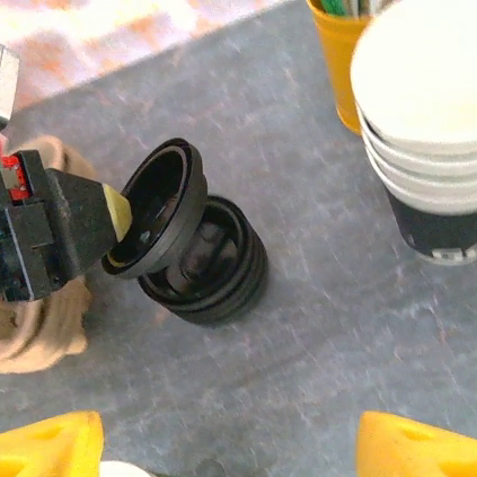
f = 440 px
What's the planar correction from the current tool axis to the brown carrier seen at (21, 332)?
Left by 15.4 centimetres, down by 11.3 centimetres

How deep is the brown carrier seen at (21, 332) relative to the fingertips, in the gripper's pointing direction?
About 20.3 centimetres

